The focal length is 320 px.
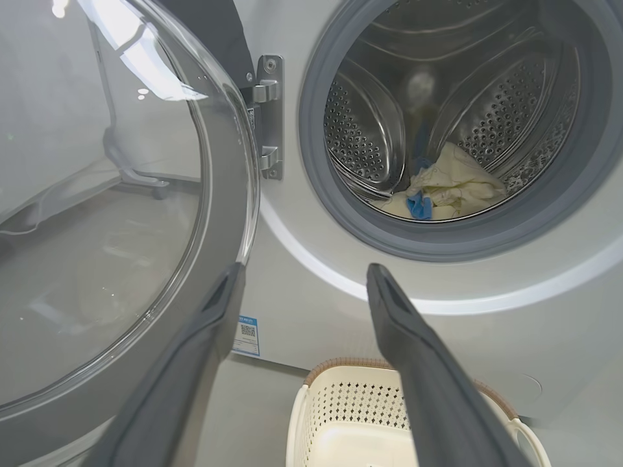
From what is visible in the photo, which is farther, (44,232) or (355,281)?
(355,281)

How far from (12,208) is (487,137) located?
0.76 meters

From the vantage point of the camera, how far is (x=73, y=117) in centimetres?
17.4

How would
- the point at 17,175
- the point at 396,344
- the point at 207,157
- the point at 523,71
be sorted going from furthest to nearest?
the point at 523,71
the point at 207,157
the point at 17,175
the point at 396,344

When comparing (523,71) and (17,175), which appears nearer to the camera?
(17,175)

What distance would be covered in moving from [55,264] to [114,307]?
0.06 metres

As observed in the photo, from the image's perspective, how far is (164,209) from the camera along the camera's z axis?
250 millimetres

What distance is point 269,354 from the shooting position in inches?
22.36

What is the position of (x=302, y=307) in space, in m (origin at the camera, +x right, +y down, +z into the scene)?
(-0.014, 0.113, 0.485)

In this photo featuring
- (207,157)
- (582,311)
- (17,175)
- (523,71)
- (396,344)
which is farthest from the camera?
(523,71)

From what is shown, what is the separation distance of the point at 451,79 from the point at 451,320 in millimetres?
471

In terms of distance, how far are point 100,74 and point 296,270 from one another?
1.062ft

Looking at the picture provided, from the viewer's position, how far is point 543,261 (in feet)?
1.26

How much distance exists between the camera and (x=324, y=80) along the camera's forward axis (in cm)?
32.1

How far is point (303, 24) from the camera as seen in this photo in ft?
0.98

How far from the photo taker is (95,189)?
200mm

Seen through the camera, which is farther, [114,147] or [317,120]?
[317,120]

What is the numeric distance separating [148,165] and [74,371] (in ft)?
0.55

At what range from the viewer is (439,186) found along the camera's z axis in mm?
523

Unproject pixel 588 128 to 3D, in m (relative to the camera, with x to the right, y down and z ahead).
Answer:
(0.278, -0.105, 0.310)

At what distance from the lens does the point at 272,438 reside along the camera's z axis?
0.51 metres

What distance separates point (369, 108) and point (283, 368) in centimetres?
53.5

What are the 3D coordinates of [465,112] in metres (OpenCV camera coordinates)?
(0.319, -0.250, 0.651)
